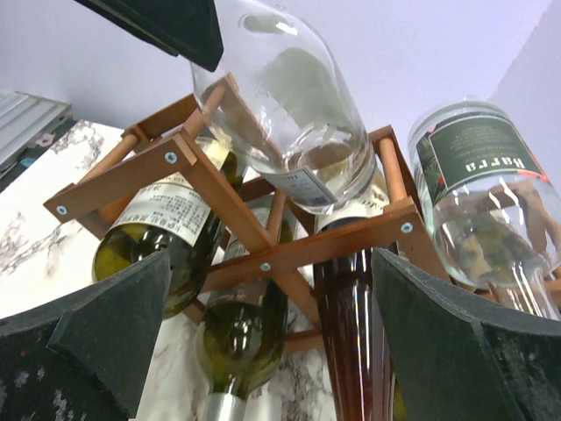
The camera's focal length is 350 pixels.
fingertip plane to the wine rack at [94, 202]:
8.0 cm
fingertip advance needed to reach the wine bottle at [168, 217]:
6.3 cm
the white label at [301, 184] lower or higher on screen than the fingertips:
higher
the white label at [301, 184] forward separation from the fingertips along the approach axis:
9.3 cm
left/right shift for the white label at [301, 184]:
1.9 cm to the right
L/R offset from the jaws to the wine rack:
12.6 cm to the left
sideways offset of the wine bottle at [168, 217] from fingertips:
6.9 cm to the left
